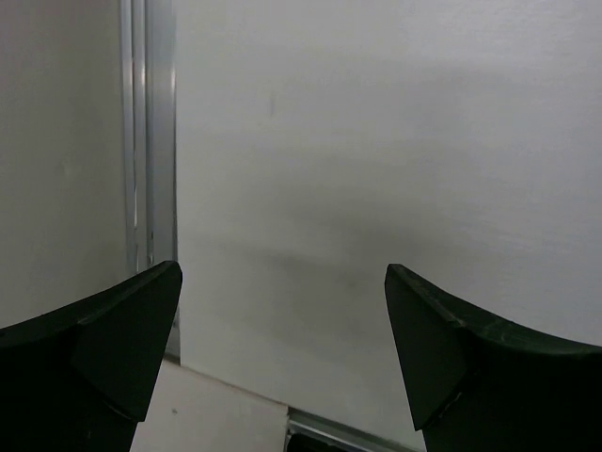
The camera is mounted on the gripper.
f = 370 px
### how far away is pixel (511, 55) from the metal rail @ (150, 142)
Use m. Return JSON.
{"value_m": 0.263}

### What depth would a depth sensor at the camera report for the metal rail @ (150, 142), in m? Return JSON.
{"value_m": 0.307}

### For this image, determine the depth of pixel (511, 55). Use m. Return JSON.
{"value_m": 0.201}

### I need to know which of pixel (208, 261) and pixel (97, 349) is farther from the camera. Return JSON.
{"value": "pixel (208, 261)"}

